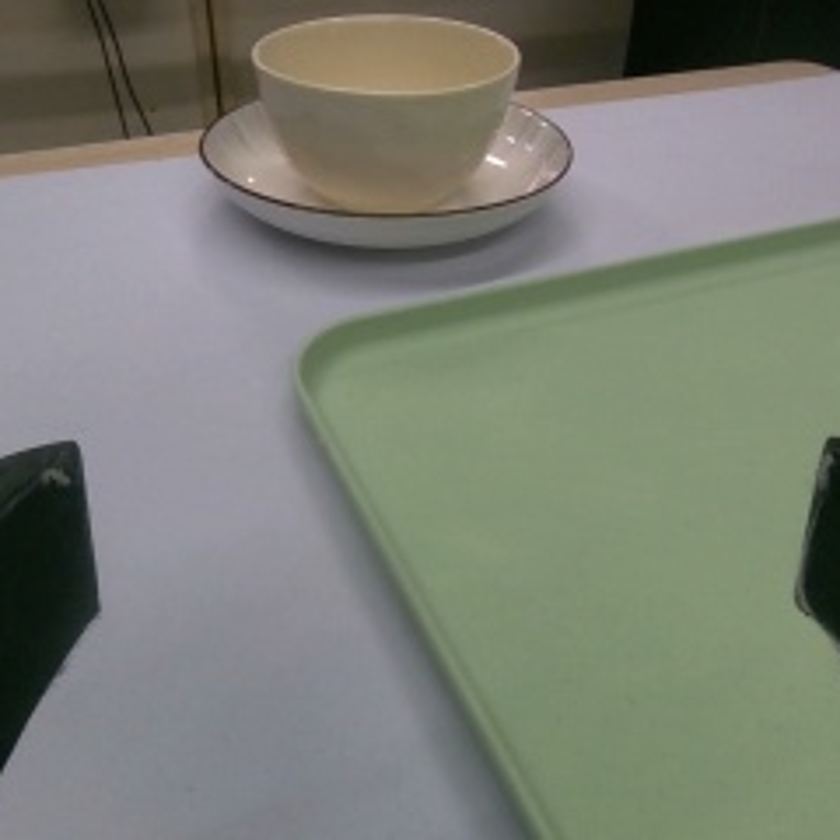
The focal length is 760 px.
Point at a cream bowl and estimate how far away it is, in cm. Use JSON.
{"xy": [379, 61], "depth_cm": 39.2}
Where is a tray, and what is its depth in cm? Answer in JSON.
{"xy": [575, 425], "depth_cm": 25.5}
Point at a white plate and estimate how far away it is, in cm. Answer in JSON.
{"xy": [530, 155], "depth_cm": 39.2}
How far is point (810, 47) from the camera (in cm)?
110.1
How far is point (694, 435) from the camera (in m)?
0.252
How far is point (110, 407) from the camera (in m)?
0.263
